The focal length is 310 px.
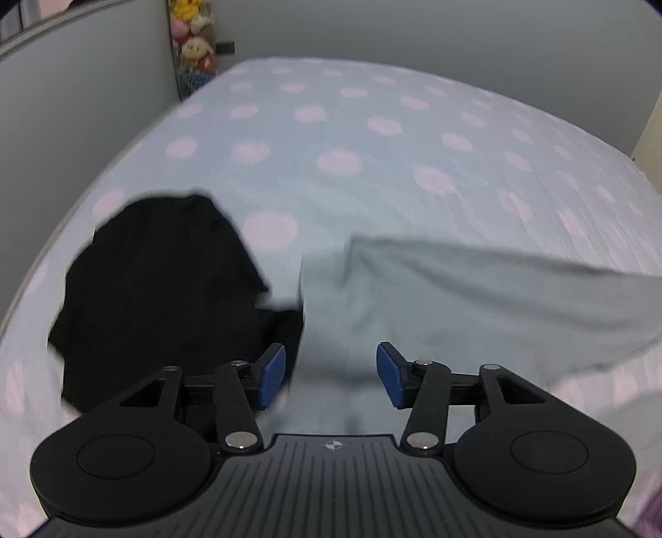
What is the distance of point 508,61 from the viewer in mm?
1206

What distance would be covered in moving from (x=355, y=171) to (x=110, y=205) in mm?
395

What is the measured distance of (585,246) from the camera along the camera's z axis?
15.92 inches

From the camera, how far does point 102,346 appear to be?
0.221 metres

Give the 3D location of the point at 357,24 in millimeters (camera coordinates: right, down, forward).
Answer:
(137, -1344, 1260)

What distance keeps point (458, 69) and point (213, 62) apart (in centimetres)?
141.7

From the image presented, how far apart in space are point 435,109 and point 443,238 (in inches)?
17.82

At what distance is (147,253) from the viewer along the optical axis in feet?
0.917

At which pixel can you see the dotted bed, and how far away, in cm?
[339,166], 45.5 cm

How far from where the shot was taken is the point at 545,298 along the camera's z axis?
333mm

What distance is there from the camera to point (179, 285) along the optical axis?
0.265m

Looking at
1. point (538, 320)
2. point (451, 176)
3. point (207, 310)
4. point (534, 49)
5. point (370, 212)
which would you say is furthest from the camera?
point (534, 49)

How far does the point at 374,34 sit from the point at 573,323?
1673 mm

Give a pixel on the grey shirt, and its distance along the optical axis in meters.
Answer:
(454, 298), 0.325 meters

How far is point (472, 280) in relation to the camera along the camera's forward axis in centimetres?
34.2

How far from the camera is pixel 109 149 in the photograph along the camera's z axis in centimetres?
113.7

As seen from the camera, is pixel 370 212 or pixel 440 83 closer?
pixel 370 212

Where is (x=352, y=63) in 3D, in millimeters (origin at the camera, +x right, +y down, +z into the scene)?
(67, -688, 843)

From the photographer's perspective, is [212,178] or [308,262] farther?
[212,178]

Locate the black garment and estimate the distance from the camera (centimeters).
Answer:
(157, 290), 25.7 centimeters
